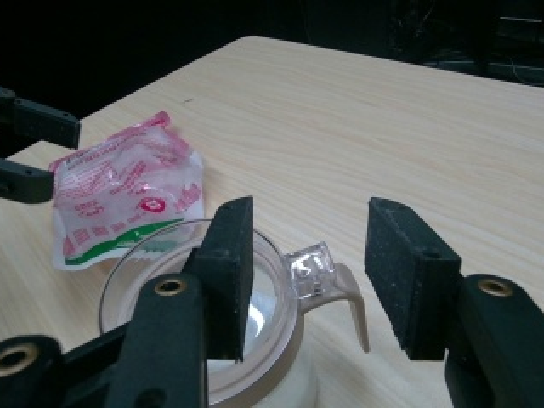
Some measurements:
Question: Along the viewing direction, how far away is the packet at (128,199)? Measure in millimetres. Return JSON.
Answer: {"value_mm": 306}

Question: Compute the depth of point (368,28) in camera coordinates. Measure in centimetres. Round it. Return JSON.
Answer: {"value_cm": 150}

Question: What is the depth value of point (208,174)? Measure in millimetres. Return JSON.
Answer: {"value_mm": 380}

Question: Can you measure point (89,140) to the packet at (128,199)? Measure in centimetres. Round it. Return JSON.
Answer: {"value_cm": 22}

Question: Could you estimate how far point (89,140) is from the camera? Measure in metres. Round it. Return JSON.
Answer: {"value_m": 0.48}

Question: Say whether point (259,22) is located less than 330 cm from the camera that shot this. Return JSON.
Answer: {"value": true}

